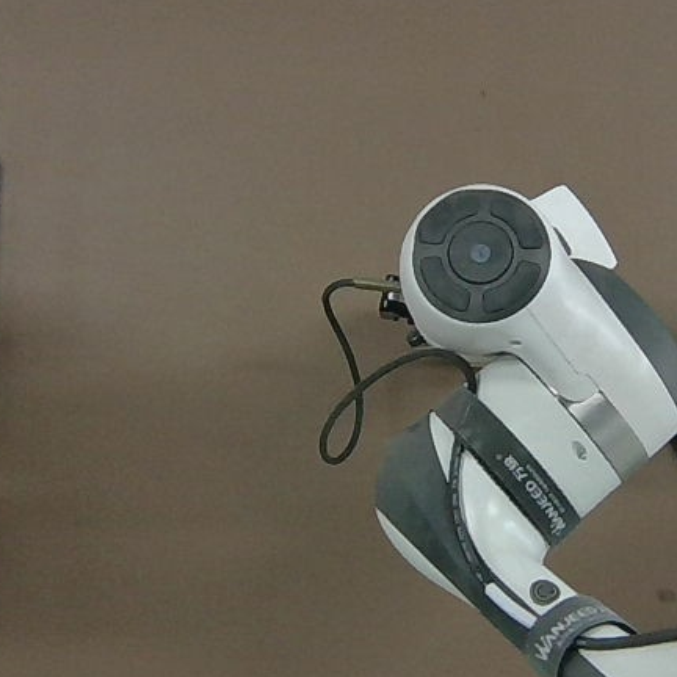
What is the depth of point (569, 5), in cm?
91.7
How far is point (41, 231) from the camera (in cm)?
88.3
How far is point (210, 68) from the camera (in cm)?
90.1
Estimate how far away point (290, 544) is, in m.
0.852
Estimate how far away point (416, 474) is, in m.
0.554
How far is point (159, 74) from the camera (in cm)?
89.8
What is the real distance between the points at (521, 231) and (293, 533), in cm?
42.3
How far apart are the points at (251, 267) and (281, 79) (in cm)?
16.0
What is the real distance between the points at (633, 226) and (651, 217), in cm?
1.6
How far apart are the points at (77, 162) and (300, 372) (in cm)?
25.7
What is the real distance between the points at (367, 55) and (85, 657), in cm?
53.4
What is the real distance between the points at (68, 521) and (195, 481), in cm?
10.3
